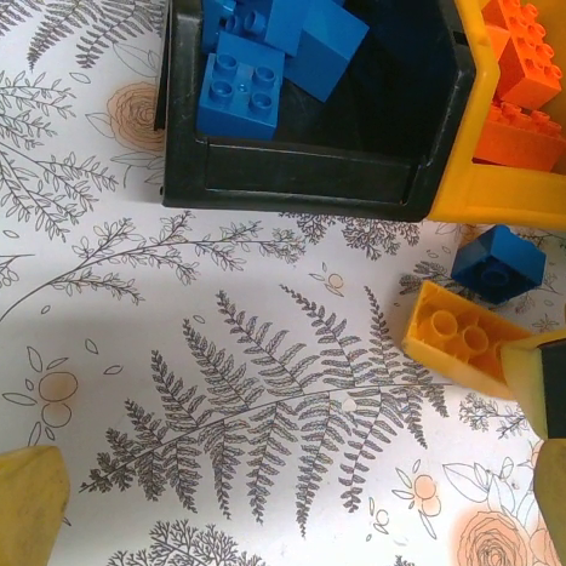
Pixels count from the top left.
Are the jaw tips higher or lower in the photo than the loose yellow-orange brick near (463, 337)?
lower

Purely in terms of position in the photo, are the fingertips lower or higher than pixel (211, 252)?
lower

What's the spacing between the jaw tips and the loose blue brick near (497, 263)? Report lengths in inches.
6.9 inches

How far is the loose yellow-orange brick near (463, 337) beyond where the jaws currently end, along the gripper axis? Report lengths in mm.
114 millimeters

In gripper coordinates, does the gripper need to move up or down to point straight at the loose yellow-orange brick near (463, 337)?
down

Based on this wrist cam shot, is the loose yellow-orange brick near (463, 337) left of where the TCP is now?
no

